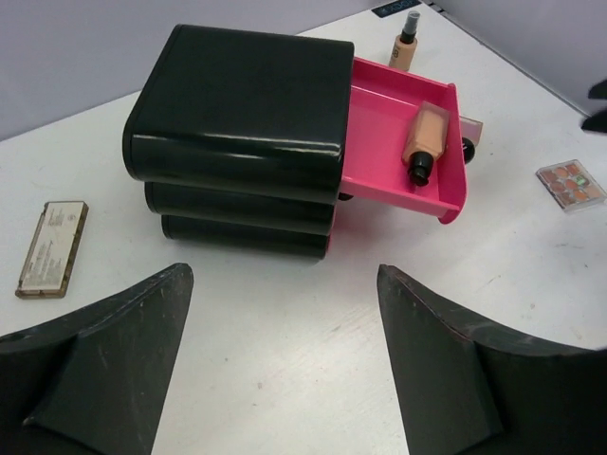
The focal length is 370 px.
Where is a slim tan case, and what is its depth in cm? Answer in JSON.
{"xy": [53, 248], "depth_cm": 44.7}
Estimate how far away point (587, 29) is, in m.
0.599
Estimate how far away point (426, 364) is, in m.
0.095
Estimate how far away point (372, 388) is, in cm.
38.9
